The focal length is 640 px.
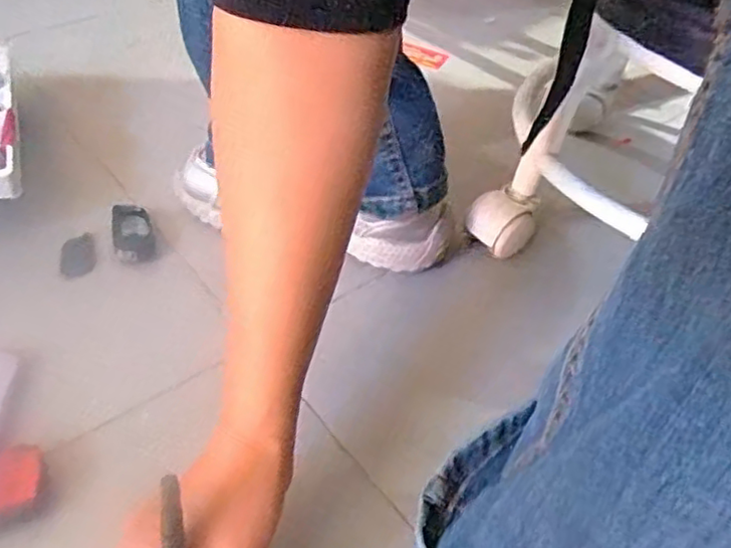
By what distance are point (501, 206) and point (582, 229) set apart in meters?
0.080

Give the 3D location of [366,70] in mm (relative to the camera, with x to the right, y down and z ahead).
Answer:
(0, -90, 285)

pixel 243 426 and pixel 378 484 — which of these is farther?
pixel 378 484

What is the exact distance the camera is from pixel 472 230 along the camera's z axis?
56.2 centimetres

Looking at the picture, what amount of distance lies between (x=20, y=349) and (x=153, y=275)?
119 millimetres

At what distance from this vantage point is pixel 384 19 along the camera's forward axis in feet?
0.936

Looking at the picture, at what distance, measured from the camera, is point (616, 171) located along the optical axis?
2.409 feet

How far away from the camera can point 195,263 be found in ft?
1.742

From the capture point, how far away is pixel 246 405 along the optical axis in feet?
0.998

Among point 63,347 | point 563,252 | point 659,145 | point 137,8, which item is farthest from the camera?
point 137,8

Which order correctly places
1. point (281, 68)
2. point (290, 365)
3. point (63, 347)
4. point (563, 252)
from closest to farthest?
point (281, 68) → point (290, 365) → point (63, 347) → point (563, 252)

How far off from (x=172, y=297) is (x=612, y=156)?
0.499 m

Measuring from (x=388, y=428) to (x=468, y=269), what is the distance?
0.561 ft

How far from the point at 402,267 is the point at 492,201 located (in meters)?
0.096

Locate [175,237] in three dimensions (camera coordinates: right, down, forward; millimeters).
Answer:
(-164, -31, 534)

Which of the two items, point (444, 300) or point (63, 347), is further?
point (444, 300)

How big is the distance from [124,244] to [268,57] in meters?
0.294

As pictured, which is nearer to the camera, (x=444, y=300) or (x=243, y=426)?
(x=243, y=426)

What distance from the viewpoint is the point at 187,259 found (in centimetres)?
52.9

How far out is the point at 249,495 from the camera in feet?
0.949

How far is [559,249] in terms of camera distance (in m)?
0.580

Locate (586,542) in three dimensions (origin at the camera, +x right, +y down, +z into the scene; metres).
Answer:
(0.065, 0.080, 0.203)

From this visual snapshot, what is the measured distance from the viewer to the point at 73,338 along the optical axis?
0.470 m
